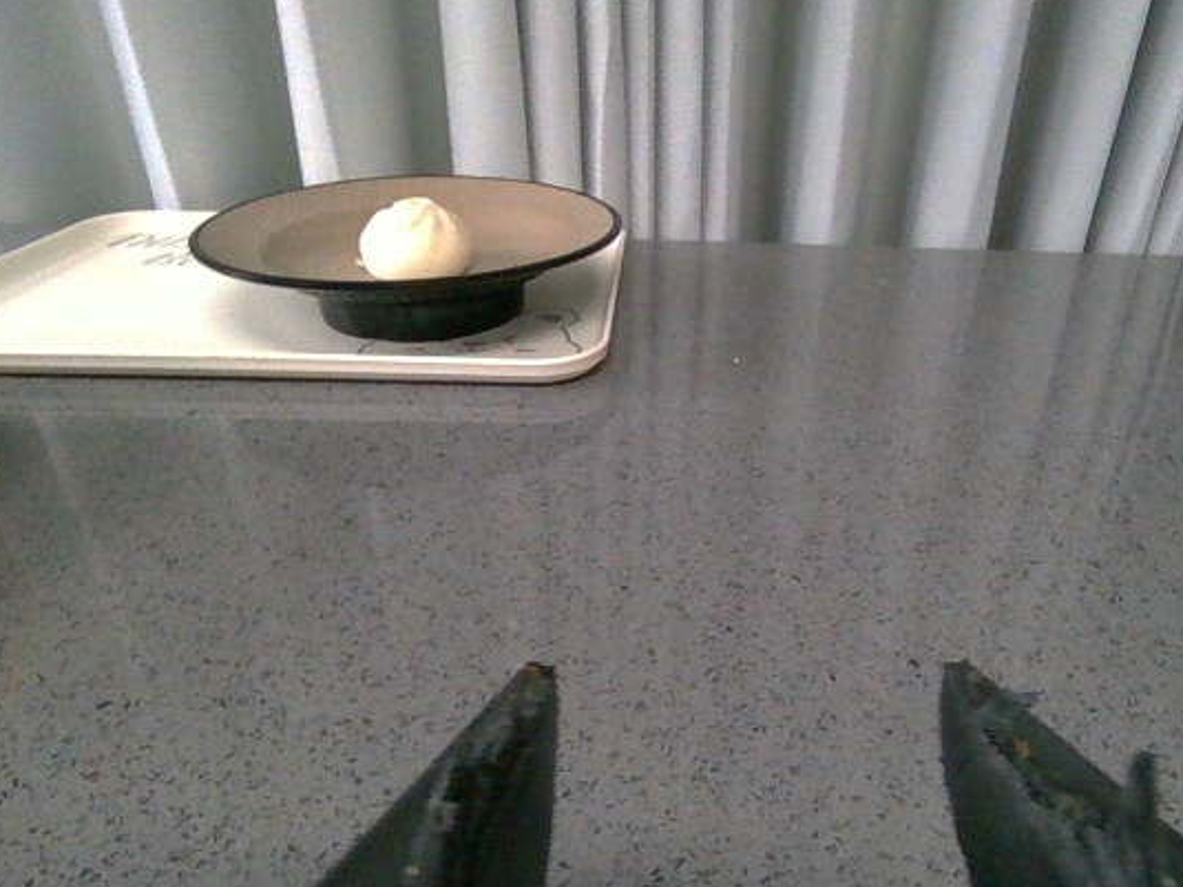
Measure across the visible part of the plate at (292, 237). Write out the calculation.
True size ≈ 18.4 cm
Edges: (197, 259), (576, 259)
Size in pixels = 576 - 197 = 379 px
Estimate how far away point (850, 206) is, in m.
0.66
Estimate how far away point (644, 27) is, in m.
0.58
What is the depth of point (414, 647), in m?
0.26
